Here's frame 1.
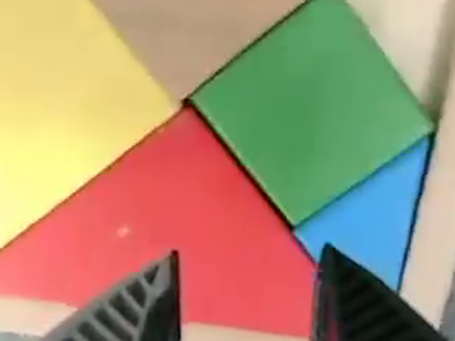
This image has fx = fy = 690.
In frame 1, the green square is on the right.
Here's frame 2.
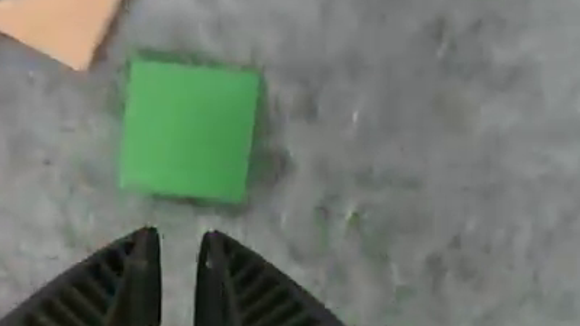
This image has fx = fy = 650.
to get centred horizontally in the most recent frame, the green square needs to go right.
